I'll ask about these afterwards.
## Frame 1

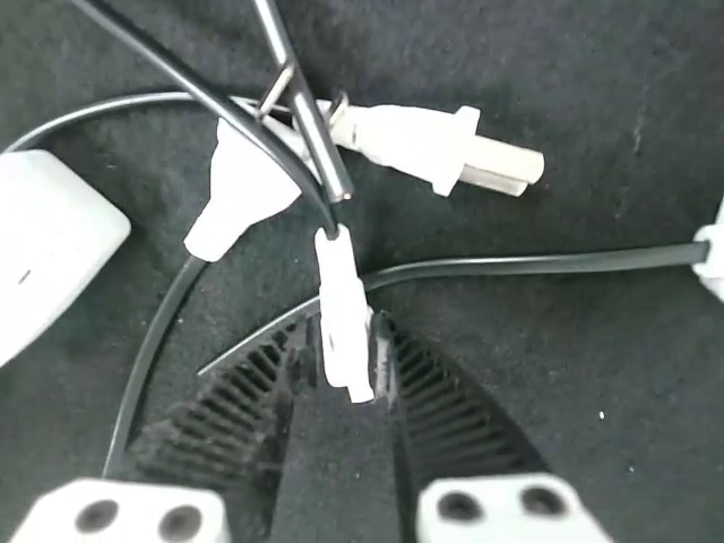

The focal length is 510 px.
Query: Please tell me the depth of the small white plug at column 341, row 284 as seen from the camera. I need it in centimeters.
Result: The z-distance from the camera to the small white plug at column 341, row 284 is 12.1cm.
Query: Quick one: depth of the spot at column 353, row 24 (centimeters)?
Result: In camera coordinates, the spot at column 353, row 24 has a depth of 11.2cm.
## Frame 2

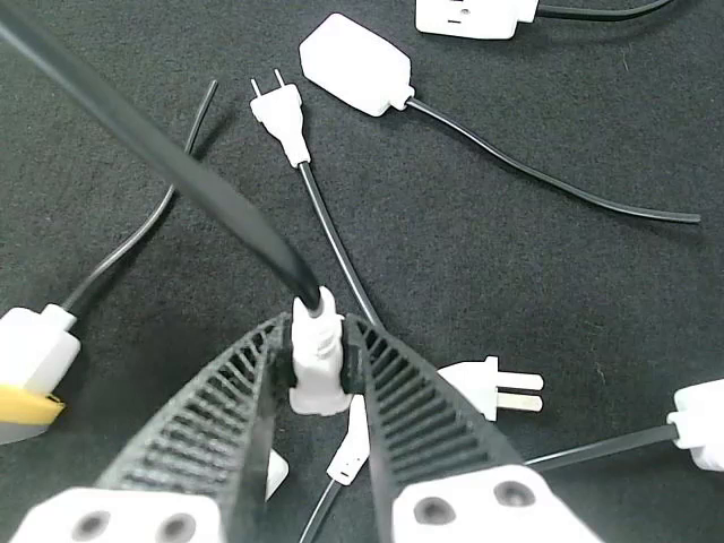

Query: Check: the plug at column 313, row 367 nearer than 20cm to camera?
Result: yep
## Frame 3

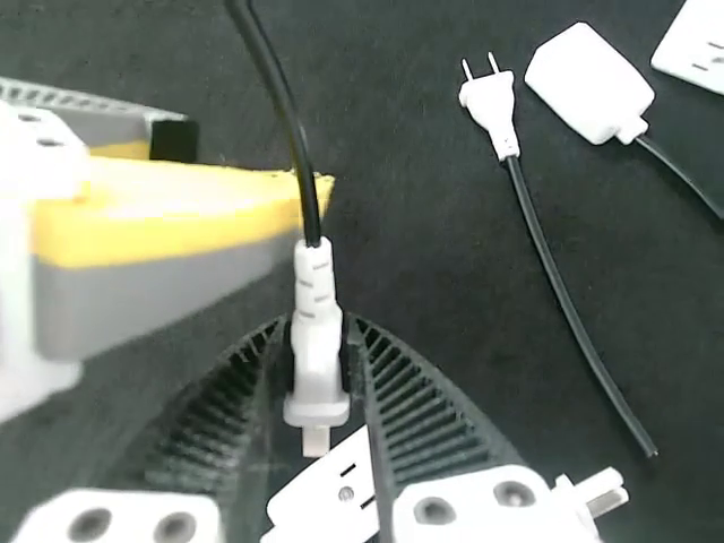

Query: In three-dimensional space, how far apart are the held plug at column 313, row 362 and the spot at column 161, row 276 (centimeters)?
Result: From the held plug at column 313, row 362 to the spot at column 161, row 276 it is 4.8cm.
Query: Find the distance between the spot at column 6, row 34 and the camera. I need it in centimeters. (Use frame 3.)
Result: Seen from the camera, the spot at column 6, row 34 lies at a depth of 28.1cm.
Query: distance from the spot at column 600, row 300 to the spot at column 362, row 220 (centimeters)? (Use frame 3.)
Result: The Euclidean distance from the spot at column 600, row 300 to the spot at column 362, row 220 measures 10.5cm.
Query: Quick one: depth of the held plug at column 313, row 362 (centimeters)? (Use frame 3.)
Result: The held plug at column 313, row 362 lies at roughly 12.1cm from the camera.
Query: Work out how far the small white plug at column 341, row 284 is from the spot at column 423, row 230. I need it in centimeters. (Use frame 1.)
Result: The distance of the small white plug at column 341, row 284 from the spot at column 423, row 230 is about 2.6cm.
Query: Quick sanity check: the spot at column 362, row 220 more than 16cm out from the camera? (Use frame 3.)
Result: yep
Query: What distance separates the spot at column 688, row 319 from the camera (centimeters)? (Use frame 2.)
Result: Measured from the camera, the spot at column 688, row 319 is 19.7cm away.
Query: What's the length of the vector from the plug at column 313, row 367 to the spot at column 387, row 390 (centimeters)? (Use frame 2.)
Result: From the plug at column 313, row 367 to the spot at column 387, row 390 it is 2.4cm.
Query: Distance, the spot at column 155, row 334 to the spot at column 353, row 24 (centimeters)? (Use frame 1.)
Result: The vector from the spot at column 155, row 334 to the spot at column 353, row 24 has a length of 9.7cm.
